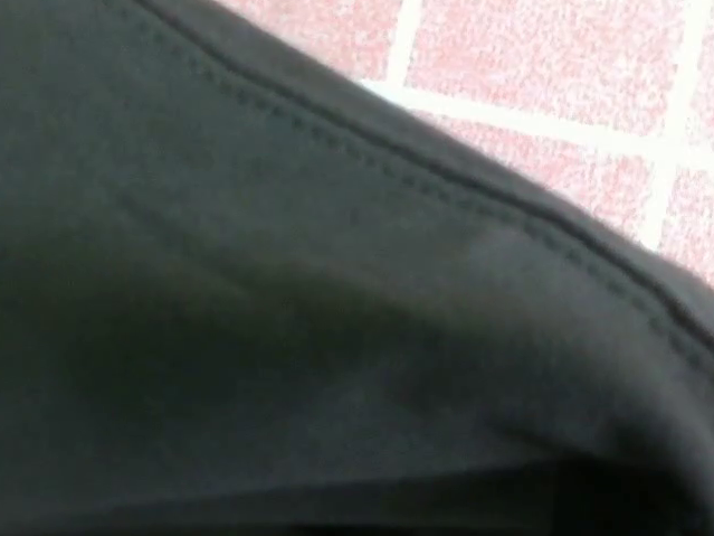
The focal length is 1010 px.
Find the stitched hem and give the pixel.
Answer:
(435, 174)

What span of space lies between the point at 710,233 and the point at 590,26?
0.039 metres

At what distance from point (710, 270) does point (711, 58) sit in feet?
0.113

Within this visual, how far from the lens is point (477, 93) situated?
0.163m

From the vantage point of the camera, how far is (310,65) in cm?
15.4

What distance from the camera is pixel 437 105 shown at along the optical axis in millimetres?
162

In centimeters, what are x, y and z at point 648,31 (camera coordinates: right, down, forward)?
(4.7, -3.8, 16.8)

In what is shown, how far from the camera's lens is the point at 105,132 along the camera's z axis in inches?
5.87

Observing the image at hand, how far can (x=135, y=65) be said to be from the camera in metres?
0.149

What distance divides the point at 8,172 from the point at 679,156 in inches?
4.19

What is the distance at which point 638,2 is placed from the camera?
6.60 inches

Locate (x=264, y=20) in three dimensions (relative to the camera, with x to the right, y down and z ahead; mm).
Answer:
(-14, -38, 156)

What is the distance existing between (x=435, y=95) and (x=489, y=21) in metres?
0.015

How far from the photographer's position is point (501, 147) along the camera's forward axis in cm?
16.4

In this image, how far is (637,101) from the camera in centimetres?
16.9
